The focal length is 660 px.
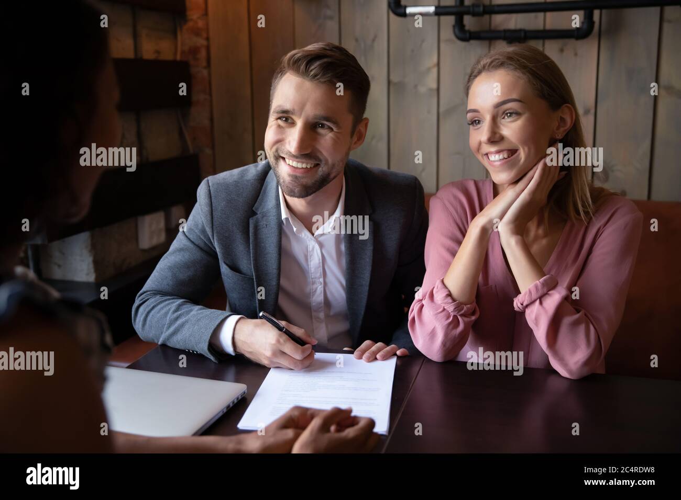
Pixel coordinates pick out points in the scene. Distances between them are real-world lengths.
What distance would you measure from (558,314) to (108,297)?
1.42 metres

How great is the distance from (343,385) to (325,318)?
1.62 ft

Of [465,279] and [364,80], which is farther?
[364,80]

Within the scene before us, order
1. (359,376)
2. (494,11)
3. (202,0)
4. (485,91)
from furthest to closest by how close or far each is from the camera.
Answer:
(202,0) → (494,11) → (485,91) → (359,376)

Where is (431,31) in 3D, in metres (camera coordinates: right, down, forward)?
(0.32, -0.78, 2.33)

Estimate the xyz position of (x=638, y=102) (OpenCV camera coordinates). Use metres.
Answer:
(0.97, -0.48, 2.15)

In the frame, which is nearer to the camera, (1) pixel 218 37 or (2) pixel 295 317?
(2) pixel 295 317

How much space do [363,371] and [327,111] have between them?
64cm

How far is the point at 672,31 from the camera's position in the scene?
6.82 ft

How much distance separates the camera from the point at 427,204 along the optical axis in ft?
6.63

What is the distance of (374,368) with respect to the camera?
122 centimetres

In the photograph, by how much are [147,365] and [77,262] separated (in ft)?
3.23

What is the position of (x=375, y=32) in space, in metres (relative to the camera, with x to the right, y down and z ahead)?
(0.13, -0.79, 2.39)

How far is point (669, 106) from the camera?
2121 millimetres

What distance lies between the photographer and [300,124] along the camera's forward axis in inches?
59.7

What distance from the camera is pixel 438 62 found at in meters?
2.33

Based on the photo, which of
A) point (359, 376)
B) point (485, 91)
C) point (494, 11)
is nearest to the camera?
point (359, 376)

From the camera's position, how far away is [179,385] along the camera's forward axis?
3.68 feet

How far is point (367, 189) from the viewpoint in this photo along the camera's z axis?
5.56 ft

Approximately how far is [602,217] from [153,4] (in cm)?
170

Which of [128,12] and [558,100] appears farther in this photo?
[128,12]

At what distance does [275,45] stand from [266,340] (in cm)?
160

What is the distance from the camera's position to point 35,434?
574mm
